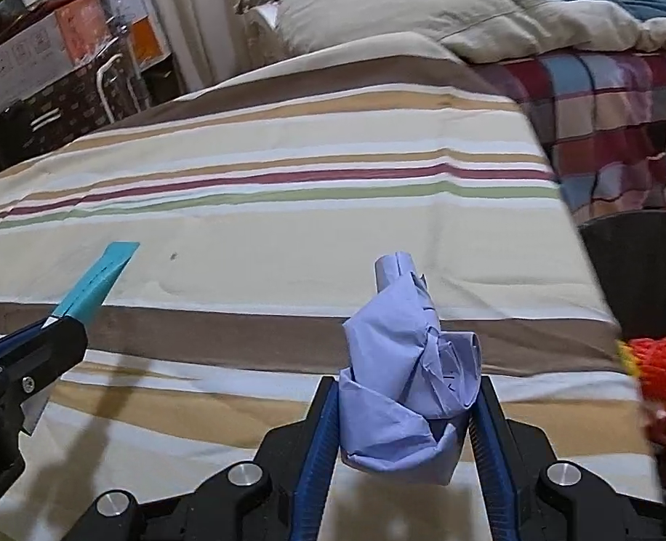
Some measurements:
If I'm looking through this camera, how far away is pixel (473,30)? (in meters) Roughly 0.421 meters
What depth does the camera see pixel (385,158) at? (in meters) Roughly 0.289 meters
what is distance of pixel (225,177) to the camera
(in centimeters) Roughly 31.2 centimeters
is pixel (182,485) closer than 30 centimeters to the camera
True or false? True
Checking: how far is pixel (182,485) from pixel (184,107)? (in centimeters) Roughly 38.3 centimeters
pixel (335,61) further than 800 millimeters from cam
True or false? False
